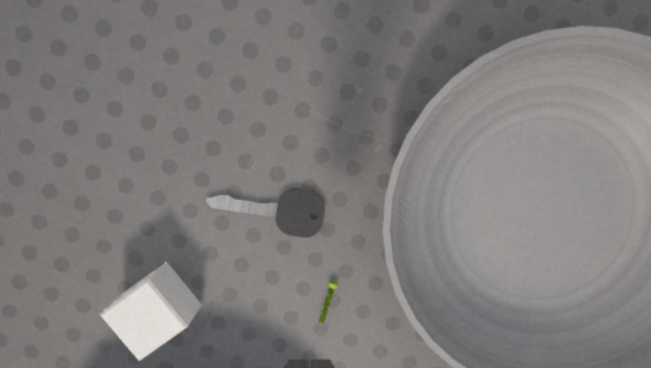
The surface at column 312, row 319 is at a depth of 24.9 centimeters.
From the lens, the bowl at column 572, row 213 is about 23.7 centimeters away.
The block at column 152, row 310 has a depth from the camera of 22.0 centimeters.
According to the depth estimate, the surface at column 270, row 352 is 25.2 centimeters from the camera.
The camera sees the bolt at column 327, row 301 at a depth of 24.4 centimeters.
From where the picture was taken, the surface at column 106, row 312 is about 22.0 centimeters away.
